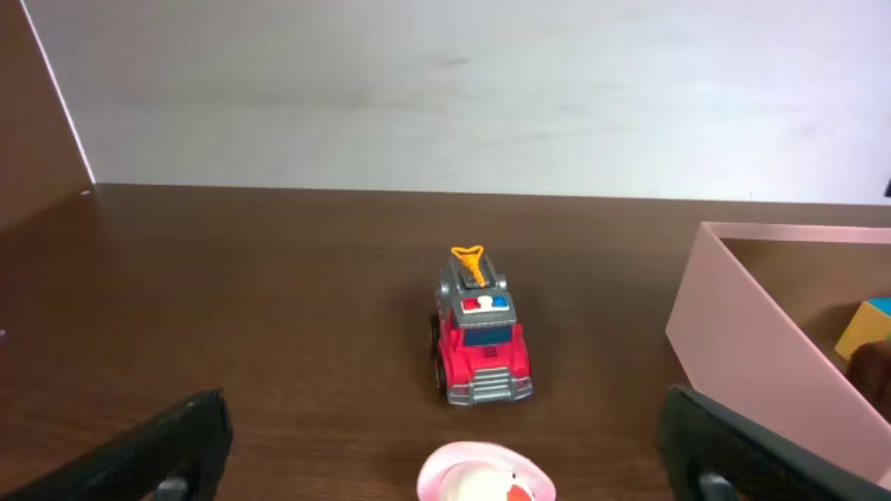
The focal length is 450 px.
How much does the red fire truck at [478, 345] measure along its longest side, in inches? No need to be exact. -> 4 inches.
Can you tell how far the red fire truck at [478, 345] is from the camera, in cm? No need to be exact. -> 30 centimeters.
